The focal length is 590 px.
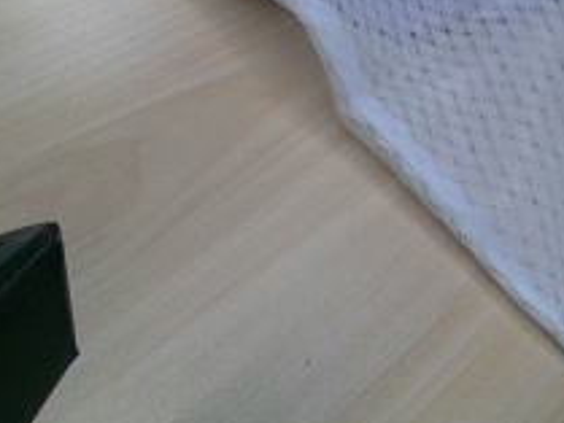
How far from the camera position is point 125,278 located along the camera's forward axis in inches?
6.59

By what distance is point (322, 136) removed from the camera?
19.9 centimetres

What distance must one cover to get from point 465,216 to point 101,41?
0.471 ft

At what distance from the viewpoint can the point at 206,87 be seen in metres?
0.21

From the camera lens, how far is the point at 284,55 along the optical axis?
0.717 feet

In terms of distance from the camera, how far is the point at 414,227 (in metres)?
0.18

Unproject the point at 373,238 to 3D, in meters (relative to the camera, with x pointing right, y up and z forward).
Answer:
(0.028, -0.008, 0.180)

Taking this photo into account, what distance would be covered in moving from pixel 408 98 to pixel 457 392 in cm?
9.7

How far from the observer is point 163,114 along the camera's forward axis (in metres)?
0.20

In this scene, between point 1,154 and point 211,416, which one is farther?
point 1,154

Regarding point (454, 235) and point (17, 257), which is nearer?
point (17, 257)

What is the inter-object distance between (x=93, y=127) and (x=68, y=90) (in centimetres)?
2.0

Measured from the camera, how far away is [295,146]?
196 mm

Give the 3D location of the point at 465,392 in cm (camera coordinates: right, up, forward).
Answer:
(5.0, -4.9, 15.7)

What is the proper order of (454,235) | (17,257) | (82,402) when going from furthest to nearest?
(454,235) > (82,402) > (17,257)

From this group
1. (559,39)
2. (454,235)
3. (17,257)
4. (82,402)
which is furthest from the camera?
(559,39)

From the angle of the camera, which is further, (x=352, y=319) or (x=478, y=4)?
(x=478, y=4)

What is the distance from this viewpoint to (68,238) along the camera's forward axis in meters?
0.17

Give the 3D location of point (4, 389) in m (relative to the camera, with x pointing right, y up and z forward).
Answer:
(-0.035, -0.023, 0.074)

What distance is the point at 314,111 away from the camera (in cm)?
20.5

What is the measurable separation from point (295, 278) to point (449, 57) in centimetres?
9.9

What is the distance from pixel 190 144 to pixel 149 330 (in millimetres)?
64
